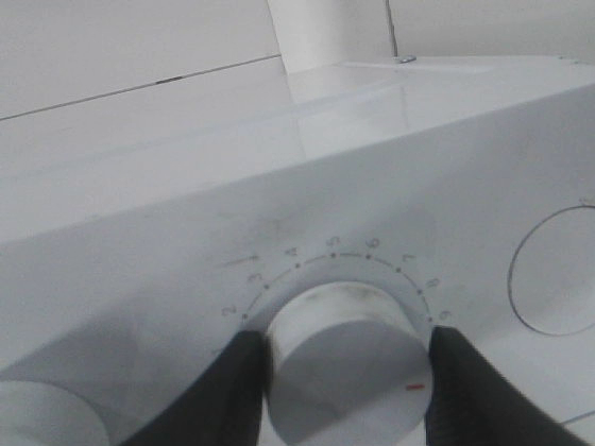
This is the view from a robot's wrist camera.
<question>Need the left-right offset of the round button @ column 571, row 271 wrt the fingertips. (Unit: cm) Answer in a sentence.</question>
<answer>The TCP must translate sideways to align with the round button @ column 571, row 271, by 5.9 cm to the right.</answer>
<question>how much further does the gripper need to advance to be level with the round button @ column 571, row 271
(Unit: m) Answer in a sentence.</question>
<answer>In the gripper's forward direction, the gap from the tips to the round button @ column 571, row 271 measures 0.021 m.</answer>
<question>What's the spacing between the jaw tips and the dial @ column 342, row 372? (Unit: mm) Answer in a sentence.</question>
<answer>The dial @ column 342, row 372 is located 13 mm from the end effector's fingertips.</answer>
